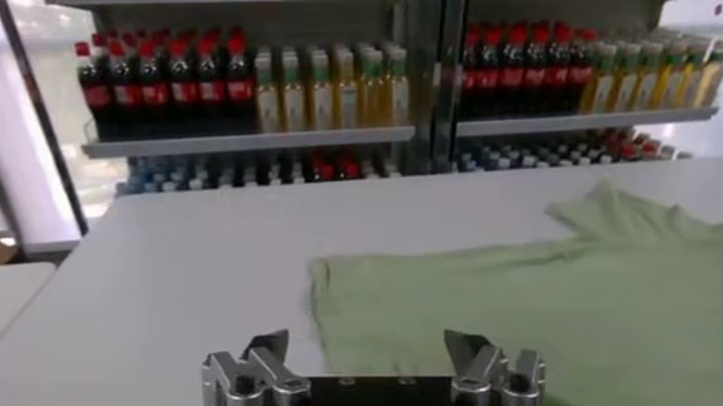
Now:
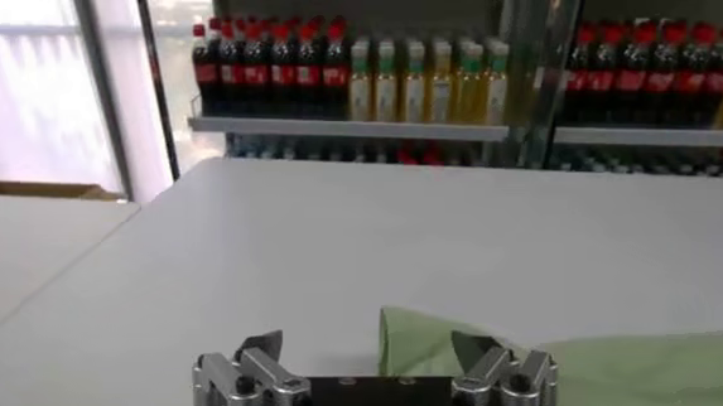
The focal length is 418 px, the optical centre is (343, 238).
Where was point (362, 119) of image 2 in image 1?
[273, 130]
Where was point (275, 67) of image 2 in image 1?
[176, 84]
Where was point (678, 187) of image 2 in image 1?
[567, 177]
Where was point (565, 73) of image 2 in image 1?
[458, 73]
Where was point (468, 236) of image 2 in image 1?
[405, 250]
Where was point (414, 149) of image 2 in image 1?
[328, 154]
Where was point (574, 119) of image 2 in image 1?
[470, 114]
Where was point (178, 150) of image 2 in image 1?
[73, 175]
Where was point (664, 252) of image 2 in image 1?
[568, 241]
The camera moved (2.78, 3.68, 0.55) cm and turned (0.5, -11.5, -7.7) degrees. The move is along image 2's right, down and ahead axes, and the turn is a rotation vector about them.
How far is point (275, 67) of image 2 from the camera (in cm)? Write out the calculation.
In image 1: (176, 84)
Lens distortion: small
With the camera's turn undone = (176, 84) rotated by (-0.5, 11.5, 7.7) degrees = (288, 82)
Disparity in y = 82 - 67 = 15 px
Pixels from centre = 82 - 238 = -156 px
Depth = (focal length * move down - pixels from centre * move ahead) / disparity = (418 * 3.68 - (-156) * 0.55) / 15 = (1538.24 - (-85.8)) / 15 = 1624.04 / 15 = 108.3 cm
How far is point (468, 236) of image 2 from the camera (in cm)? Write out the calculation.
In image 1: (405, 250)
Lens distortion: small
With the camera's turn undone = (405, 250) rotated by (-0.5, 11.5, 7.7) degrees = (492, 269)
Disparity in y = 269 - 236 = 33 px
Pixels from centre = 269 - 238 = 31 px
Depth = (focal length * move down - pixels from centre * move ahead) / disparity = (418 * 3.68 - 31 * 0.55) / 33 = (1538.24 - 17.05) / 33 = 1521.19 / 33 = 46.1 cm
